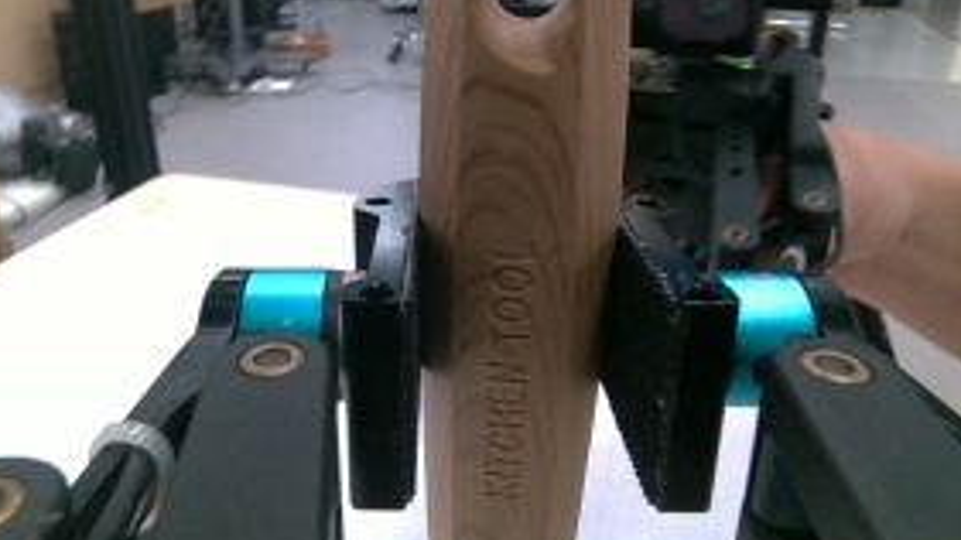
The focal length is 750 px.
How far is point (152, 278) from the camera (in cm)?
51.7
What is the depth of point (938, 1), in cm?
497.9
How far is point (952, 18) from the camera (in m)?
4.583
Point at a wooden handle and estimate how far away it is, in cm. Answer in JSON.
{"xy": [521, 138], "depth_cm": 8.7}
